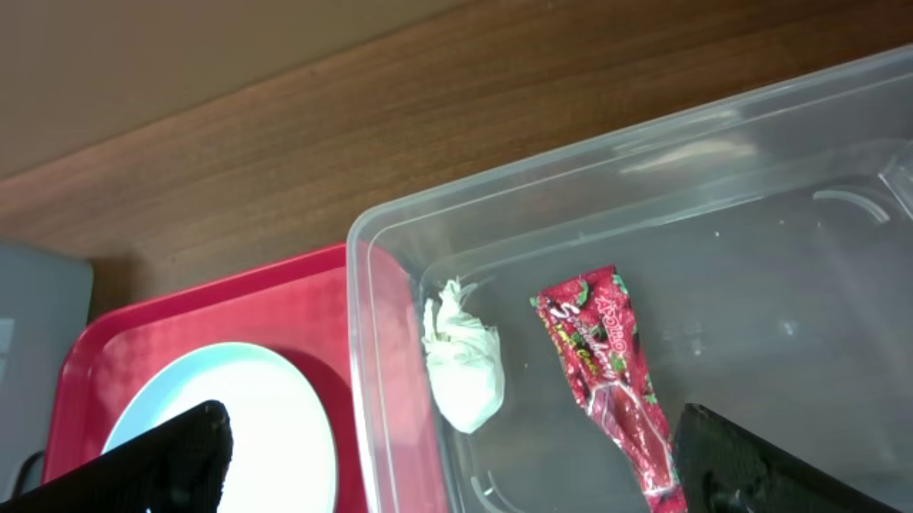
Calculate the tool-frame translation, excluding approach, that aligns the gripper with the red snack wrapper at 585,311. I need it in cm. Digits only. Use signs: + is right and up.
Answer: (8.0, -7.6)
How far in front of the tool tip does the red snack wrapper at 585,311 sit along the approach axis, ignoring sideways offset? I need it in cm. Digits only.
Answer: 17.0
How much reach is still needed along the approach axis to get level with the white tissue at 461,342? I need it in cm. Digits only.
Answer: 15.6
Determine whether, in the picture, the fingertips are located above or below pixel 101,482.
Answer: above
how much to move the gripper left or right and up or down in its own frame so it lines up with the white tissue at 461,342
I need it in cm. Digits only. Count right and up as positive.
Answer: (0.4, -9.0)
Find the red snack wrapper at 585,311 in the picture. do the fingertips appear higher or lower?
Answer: lower
